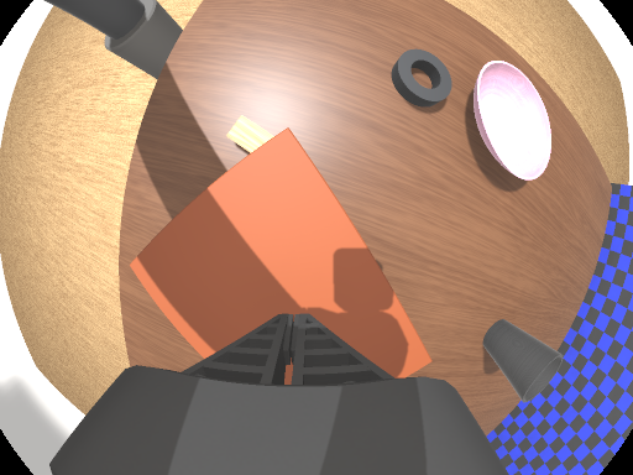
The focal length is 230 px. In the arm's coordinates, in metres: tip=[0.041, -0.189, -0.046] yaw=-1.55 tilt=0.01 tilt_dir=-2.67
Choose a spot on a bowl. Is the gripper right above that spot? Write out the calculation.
Bowl: pixel (512, 120)
Where the gripper would land: (297, 298)
Error right in the image ≈ 0.253 m
Error up in the image ≈ 0.157 m
Image right, in the arm's axes = (cos(yaw), sin(yaw)) = (cos(-1.55), sin(-1.55)) = (0.021, -1.000)
Image up, in the arm's axes = (-sin(yaw), cos(yaw)) = (1.000, 0.021)
Move = error right × image right + error up × image up = 0.253 × (0.021, -1.000) + 0.157 × (1.000, 0.021) = (0.162, -0.250) m
Target = tip + move = (0.041, -0.189) + (0.162, -0.250) = (0.203, -0.439) m
Distance to move = √(0.162² + (-0.250)²) = 0.298 m
Lined up (within 0.02 m)? 0.298 ≥ 0.02, so no
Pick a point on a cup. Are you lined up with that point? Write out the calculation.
Cup: pixel (522, 358)
Where the gripper would land: (297, 298)
Error right in the image ≈ 0.249 m
Error up in the image ≈ -0.114 m
Image right, in the arm's axes = (cos(yaw), sin(yaw)) = (cos(-1.55), sin(-1.55)) = (0.021, -1.000)
Image up, in the arm's axes = (-sin(yaw), cos(yaw)) = (1.000, 0.021)
Move = error right × image right + error up × image up = 0.249 × (0.021, -1.000) + (-0.114) × (1.000, 0.021) = (-0.109, -0.251) m
Target = tip + move = (0.041, -0.189) + (-0.109, -0.251) = (-0.068, -0.440) m
Distance to move = √((-0.109)² + (-0.251)²) = 0.274 m
Lined up (within 0.02 m)? 0.274 ≥ 0.02, so no
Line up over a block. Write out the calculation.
Block: pixel (249, 134)
Where the gripper would land: (297, 298)
Error right in the image ≈ -0.039 m
Error up in the image ≈ 0.111 m
Image right, in the arm's axes = (cos(yaw), sin(yaw)) = (cos(-1.55), sin(-1.55)) = (0.021, -1.000)
Image up, in the arm's axes = (-sin(yaw), cos(yaw)) = (1.000, 0.021)
Move = error right × image right + error up × image up = -0.039 × (0.021, -1.000) + 0.111 × (1.000, 0.021) = (0.110, 0.041) m
Target = tip + move = (0.041, -0.189) + (0.110, 0.041) = (0.151, -0.148) m
Distance to move = √(0.110² + 0.041²) = 0.117 m
Already lined up (within 0.02 m)? 0.117 ≥ 0.02, so no
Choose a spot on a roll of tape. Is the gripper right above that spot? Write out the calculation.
Roll of tape: pixel (429, 69)
Where the gripper would land: (297, 298)
Error right in the image ≈ 0.130 m
Error up in the image ≈ 0.187 m
Image right, in the arm's axes = (cos(yaw), sin(yaw)) = (cos(-1.55), sin(-1.55)) = (0.021, -1.000)
Image up, in the arm's axes = (-sin(yaw), cos(yaw)) = (1.000, 0.021)
Move = error right × image right + error up × image up = 0.130 × (0.021, -1.000) + 0.187 × (1.000, 0.021) = (0.190, -0.126) m
Target = tip + move = (0.041, -0.189) + (0.190, -0.126) = (0.231, -0.315) m
Distance to move = √(0.190² + (-0.126)²) = 0.228 m
Lined up (within 0.02 m)? 0.228 ≥ 0.02, so no
